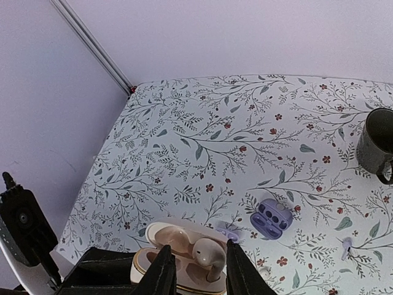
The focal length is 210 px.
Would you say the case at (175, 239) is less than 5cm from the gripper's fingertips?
Yes
